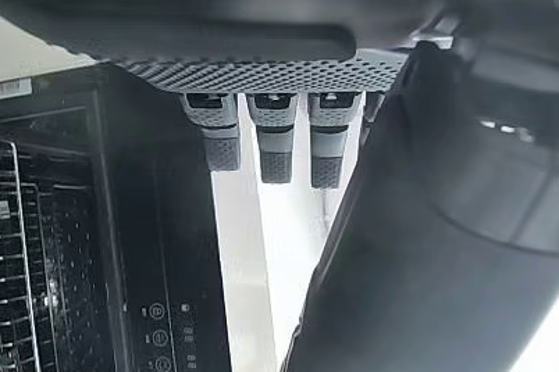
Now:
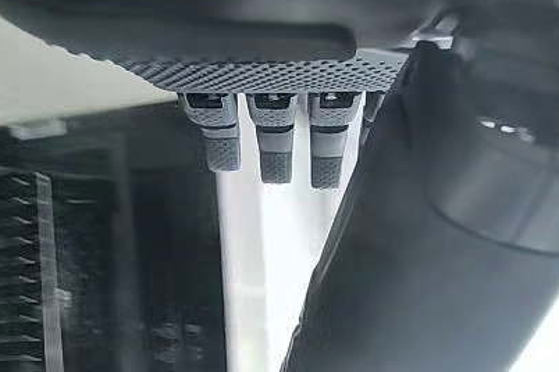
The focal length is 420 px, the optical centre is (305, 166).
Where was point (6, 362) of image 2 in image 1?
out of view
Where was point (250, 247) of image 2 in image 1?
[249, 224]
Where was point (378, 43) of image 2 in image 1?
on the gripper
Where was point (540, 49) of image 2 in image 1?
on the gripper
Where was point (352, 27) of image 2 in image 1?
on the gripper
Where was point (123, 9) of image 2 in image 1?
on the gripper
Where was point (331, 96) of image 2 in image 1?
on the gripper
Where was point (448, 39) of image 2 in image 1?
on the gripper
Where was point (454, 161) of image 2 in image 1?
on the gripper
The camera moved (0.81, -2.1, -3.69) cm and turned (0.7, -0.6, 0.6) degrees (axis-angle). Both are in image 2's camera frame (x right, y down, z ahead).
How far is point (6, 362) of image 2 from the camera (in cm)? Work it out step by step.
Same point in image 1: out of view, so can't triangulate
Depth by eye ~ 44.0 cm
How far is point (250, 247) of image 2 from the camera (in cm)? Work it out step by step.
Same point in image 1: (249, 224)
Lens distortion: small
With the camera's turn undone = (249, 224) rotated by (-0.7, 0.6, -0.6) degrees = (254, 230)
Disparity in y = 230 - 247 = -17 px
Pixels from centre = 230 - 166 = 64 px
Depth = (focal length * move down - pixels from centre * move ahead) / disparity = (420 * (-2.1) - 64 * (-3.69)) / (-17) = (-882 - (-236.16)) / (-17) = -645.84 / (-17) = 38.0 cm
